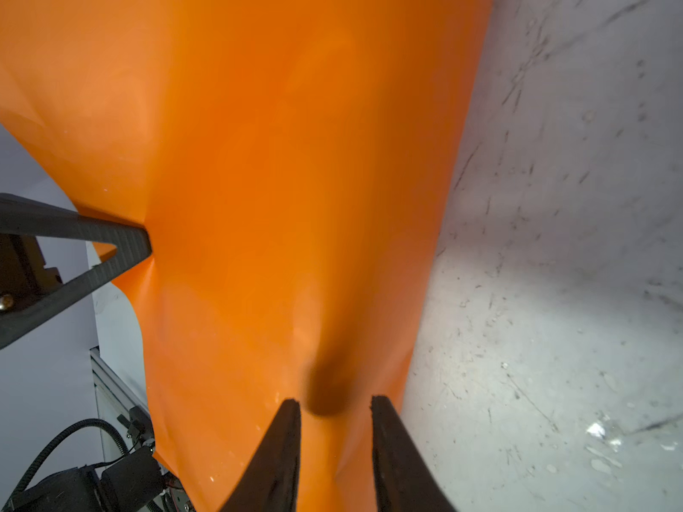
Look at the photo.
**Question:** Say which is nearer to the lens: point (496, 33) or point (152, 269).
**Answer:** point (496, 33)

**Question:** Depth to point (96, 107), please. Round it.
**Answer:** Estimated at 11 cm.

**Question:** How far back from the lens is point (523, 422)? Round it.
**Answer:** The depth is 14 cm.

